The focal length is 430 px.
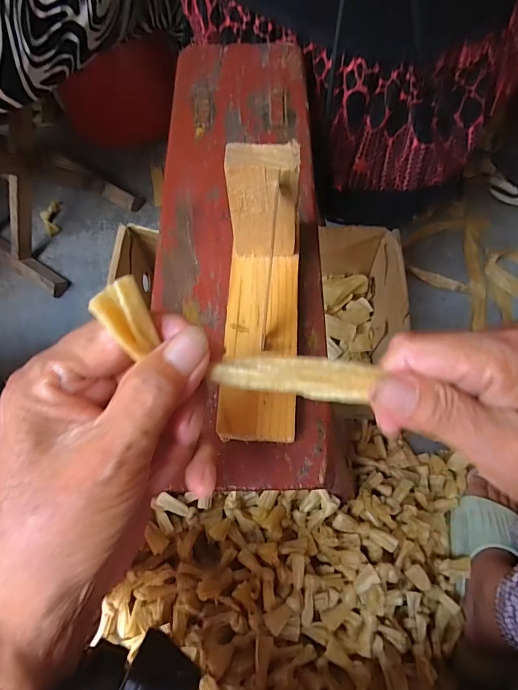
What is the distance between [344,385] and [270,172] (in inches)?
4.57

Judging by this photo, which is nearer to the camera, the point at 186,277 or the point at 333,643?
the point at 186,277

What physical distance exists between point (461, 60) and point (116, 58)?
0.689 m

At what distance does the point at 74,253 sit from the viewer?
2.717ft

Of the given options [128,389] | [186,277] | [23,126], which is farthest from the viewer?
[23,126]

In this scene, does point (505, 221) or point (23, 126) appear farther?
point (505, 221)

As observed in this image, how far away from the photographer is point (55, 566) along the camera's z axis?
14.0cm

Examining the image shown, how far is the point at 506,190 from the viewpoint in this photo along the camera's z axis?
31.31 inches

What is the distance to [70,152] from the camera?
93.0cm

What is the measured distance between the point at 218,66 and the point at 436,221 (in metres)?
0.559

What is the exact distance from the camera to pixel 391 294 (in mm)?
504

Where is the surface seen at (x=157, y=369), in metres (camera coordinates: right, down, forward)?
(-0.036, 0.009, 0.153)

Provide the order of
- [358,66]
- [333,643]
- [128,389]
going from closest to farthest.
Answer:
1. [128,389]
2. [358,66]
3. [333,643]

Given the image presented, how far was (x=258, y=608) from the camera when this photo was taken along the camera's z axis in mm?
457

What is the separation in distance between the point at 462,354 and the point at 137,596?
48.0cm

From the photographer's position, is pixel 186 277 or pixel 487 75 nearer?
pixel 186 277

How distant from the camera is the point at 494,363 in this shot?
0.164m

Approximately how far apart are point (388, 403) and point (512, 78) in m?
0.428

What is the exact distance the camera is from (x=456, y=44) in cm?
38.0

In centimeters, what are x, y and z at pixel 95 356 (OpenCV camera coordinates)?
(-6.3, 0.5, 16.5)

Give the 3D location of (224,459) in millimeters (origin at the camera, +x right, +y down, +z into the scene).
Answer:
(-21, 68, 256)

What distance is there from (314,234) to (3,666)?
0.285 meters

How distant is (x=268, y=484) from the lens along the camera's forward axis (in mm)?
250
